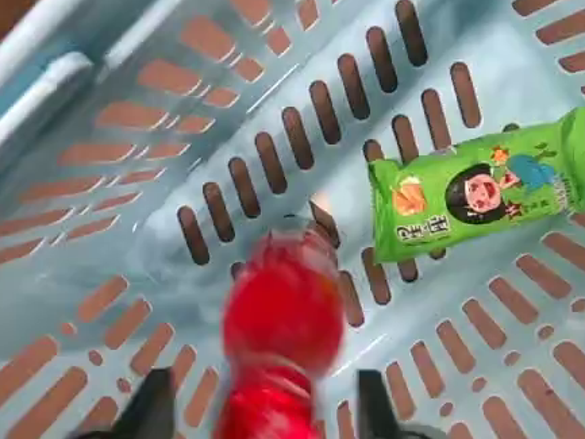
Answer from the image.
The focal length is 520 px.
Distance of the red cola bottle near column 277, row 334 from the lens? -> Roughly 19.8 cm
Please compute the straight-line distance between the red cola bottle near column 277, row 334 and the spot at column 374, row 141. -> Roughly 15.0 cm
Which one is closer up, the green snack near column 481, row 189 or the spot at column 62, row 183? -> The spot at column 62, row 183
Can you tell if the spot at column 374, row 141 is closer to the camera than the spot at column 503, row 412? -> Nope
